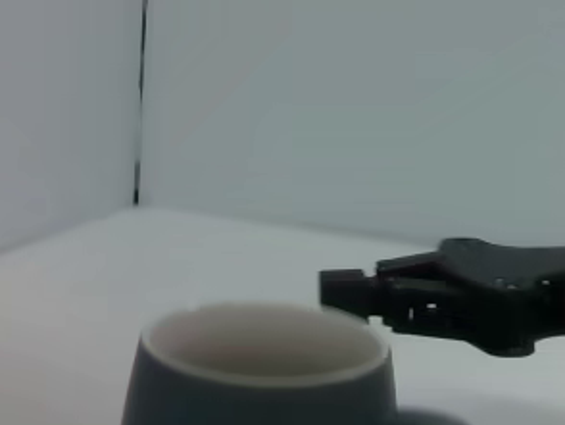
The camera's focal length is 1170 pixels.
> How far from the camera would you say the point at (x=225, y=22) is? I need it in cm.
It's roughly 87 centimetres from the lens.
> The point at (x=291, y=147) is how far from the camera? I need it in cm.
It's about 87 centimetres away.
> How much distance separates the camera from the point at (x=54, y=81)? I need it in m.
About 0.78 metres.
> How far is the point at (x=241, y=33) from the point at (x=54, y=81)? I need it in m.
It's about 0.15 metres.
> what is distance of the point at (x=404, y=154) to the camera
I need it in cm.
That's 84 centimetres.
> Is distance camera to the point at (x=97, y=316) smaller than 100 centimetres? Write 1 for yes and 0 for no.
1
